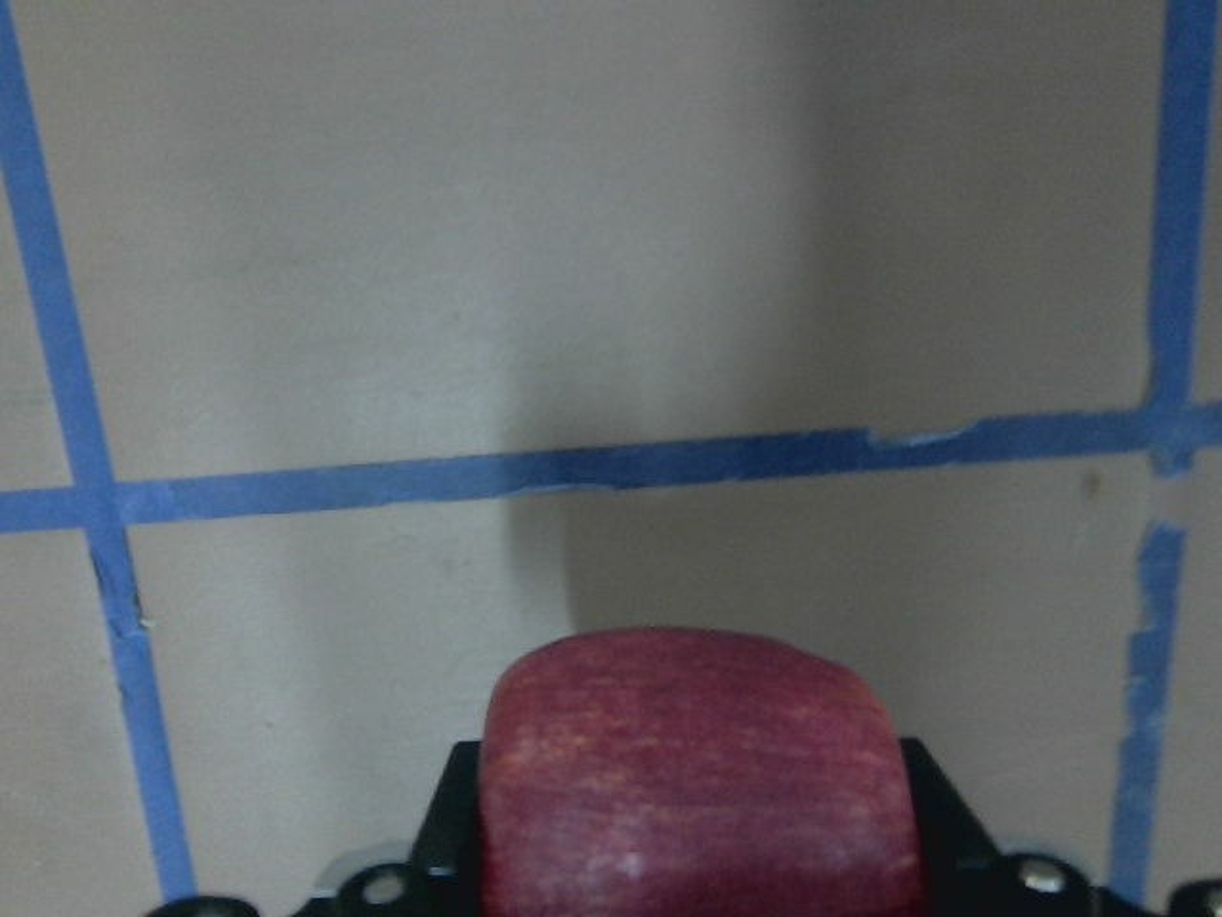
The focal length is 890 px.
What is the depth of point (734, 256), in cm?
18.7
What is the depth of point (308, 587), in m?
0.209
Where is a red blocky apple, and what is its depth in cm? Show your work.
Pixel: (673, 772)
Opposite edges: (480, 772), (904, 772)
Span in the image = 904 − 480 = 424 px
Actual span ≈ 6.7 cm
Depth = focal length × actual span / span in the image = 890 × 6.7 / 424 = 14.1 cm
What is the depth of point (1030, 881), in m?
0.106
